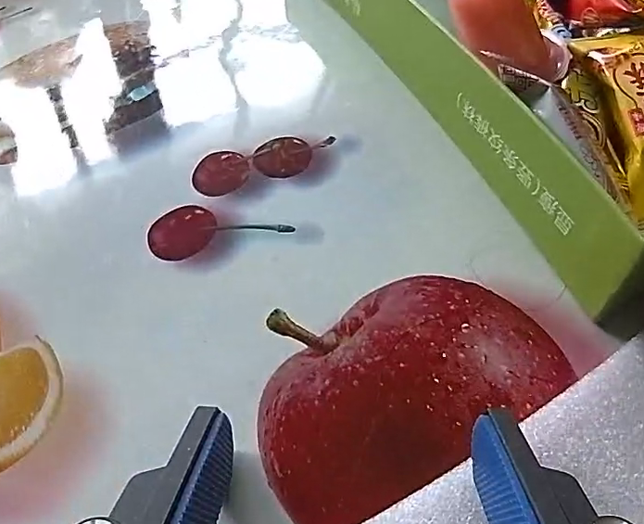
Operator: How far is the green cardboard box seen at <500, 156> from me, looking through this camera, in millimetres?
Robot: 167 millimetres
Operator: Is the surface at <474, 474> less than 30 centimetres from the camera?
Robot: Yes
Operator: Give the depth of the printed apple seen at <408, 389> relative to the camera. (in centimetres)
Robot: 13.7 centimetres
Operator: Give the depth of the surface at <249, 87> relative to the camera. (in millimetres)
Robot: 205 millimetres
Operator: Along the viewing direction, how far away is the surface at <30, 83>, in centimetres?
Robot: 20.7 centimetres
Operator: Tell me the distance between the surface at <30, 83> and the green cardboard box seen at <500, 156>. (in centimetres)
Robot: 18.5 centimetres
